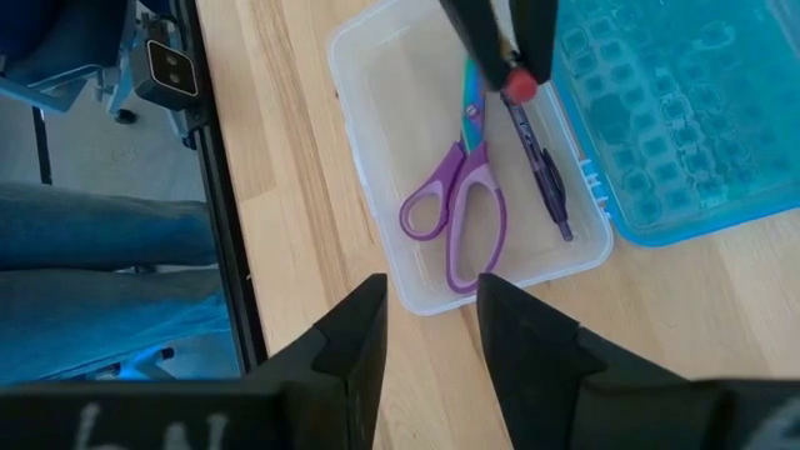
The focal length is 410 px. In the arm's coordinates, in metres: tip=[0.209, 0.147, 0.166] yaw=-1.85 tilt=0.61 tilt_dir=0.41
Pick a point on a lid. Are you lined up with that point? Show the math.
Lid: at (676, 69)
Going straight down, the gripper lands at: (518, 278)
Error right in the image ≈ 0.096 m
Error up in the image ≈ 0.127 m
Image right, in the arm's axes = (cos(yaw), sin(yaw)) = (cos(-1.85), sin(-1.85)) = (-0.276, -0.961)
Image up, in the arm's axes = (-sin(yaw), cos(yaw)) = (0.961, -0.276)
Move = error right * image right + error up * image up = 0.096 * (-0.276, -0.961) + 0.127 * (0.961, -0.276) = (0.096, -0.127) m
Target = tip + move = (0.209, 0.147) + (0.096, -0.127) = (0.305, 0.020) m
Distance to move = sqrt(0.096^2 + (-0.127)^2) = 0.159 m
Lined up (within 0.02 m)? 0.159 >= 0.02, so no
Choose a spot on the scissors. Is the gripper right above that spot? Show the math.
Scissors: at (463, 173)
Going straight down, the gripper lands at: (518, 278)
Error right in the image ≈ -0.034 m
Error up in the image ≈ 0.071 m
Image right, in the arm's axes = (cos(yaw), sin(yaw)) = (cos(-1.85), sin(-1.85)) = (-0.276, -0.961)
Image up, in the arm's axes = (-sin(yaw), cos(yaw)) = (0.961, -0.276)
Move = error right * image right + error up * image up = -0.034 * (-0.276, -0.961) + 0.071 * (0.961, -0.276) = (0.078, 0.013) m
Target = tip + move = (0.209, 0.147) + (0.078, 0.013) = (0.287, 0.160) m
Distance to move = sqrt(0.078^2 + 0.013^2) = 0.079 m
Lined up (within 0.02 m)? 0.079 >= 0.02, so no
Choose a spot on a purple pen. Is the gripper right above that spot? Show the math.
Purple pen: at (545, 170)
Going straight down, the gripper lands at: (518, 278)
Error right in the image ≈ 0.019 m
Error up in the image ≈ 0.068 m
Image right, in the arm's axes = (cos(yaw), sin(yaw)) = (cos(-1.85), sin(-1.85)) = (-0.276, -0.961)
Image up, in the arm's axes = (-sin(yaw), cos(yaw)) = (0.961, -0.276)
Move = error right * image right + error up * image up = 0.019 * (-0.276, -0.961) + 0.068 * (0.961, -0.276) = (0.060, -0.037) m
Target = tip + move = (0.209, 0.147) + (0.060, -0.037) = (0.269, 0.110) m
Distance to move = sqrt(0.060^2 + (-0.037)^2) = 0.070 m
Lined up (within 0.02 m)? 0.070 >= 0.02, so no
